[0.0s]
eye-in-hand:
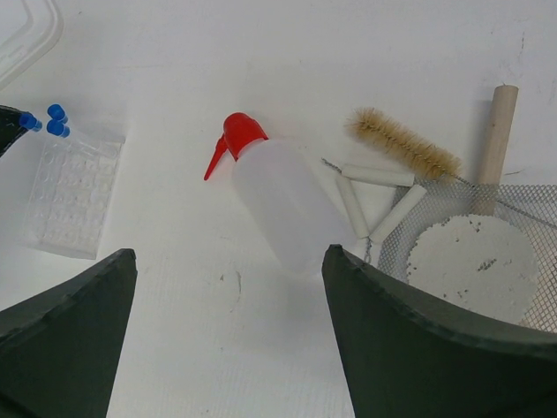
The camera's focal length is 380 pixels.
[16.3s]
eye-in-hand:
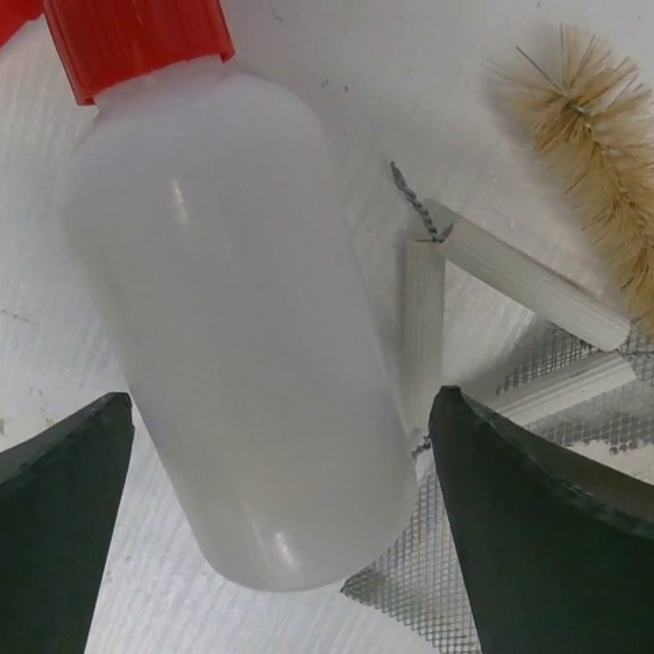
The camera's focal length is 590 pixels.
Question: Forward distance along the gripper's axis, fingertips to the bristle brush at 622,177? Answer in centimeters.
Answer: 3.9

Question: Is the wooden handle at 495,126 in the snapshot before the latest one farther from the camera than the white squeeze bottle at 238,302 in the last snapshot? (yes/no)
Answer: Yes

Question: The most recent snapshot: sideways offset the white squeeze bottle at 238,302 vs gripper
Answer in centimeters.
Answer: 0.8 left

